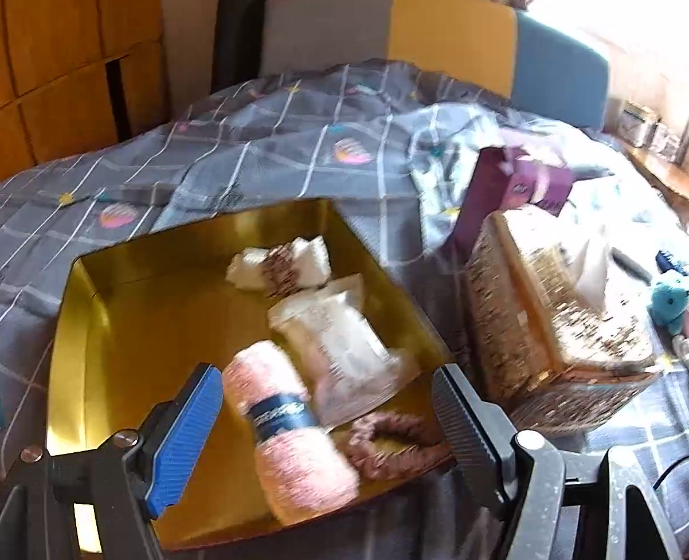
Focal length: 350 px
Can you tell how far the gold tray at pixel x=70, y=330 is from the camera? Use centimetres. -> 23.5 cm from the camera.
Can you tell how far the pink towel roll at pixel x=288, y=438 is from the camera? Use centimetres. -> 18.3 cm from the camera.
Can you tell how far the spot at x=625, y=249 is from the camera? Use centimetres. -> 42.3 cm from the camera.
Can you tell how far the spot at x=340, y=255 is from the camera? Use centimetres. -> 34.5 cm from the camera.
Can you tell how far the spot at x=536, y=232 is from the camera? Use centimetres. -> 25.2 cm from the camera.
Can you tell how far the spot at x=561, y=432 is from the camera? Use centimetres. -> 21.8 cm from the camera.
